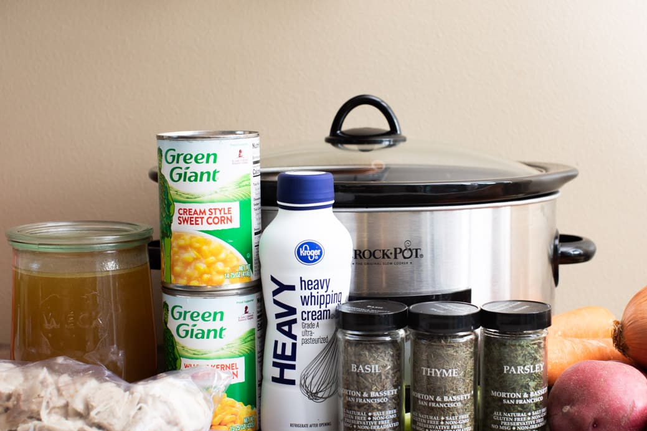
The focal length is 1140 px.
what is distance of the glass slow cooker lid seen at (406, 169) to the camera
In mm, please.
approximately 950 mm
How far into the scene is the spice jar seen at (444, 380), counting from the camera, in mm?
approximately 813 mm
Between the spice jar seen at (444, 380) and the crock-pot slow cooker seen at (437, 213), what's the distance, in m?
approximately 0.146 m
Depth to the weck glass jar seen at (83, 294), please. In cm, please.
approximately 87.9 cm
